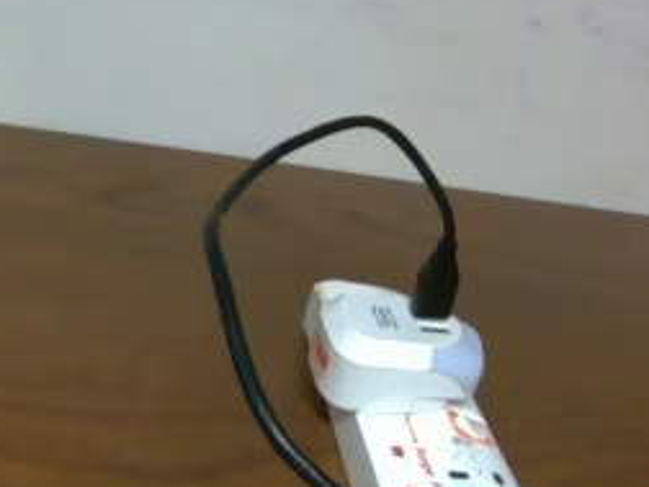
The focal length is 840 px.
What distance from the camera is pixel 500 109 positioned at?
2.146 ft

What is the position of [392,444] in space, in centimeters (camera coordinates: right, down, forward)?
(2.6, 8.1, 34.3)

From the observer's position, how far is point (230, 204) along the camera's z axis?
0.532 meters

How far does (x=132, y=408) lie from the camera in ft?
1.157

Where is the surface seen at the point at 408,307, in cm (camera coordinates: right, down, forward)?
(3.4, 2.8, 37.0)

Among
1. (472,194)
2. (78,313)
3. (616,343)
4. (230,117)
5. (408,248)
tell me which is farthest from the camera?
(472,194)

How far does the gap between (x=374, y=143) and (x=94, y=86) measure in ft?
0.698

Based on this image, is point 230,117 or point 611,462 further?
point 230,117

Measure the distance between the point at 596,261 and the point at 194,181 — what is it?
11.07 inches

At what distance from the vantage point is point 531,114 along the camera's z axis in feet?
2.167

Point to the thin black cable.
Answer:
[253,377]

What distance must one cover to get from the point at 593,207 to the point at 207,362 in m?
0.421

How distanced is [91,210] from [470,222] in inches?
10.65

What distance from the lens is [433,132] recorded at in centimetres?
65.1

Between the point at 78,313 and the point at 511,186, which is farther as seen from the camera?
the point at 511,186

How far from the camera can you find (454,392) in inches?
14.49

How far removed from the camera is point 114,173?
0.555 meters

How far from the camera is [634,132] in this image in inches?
26.97
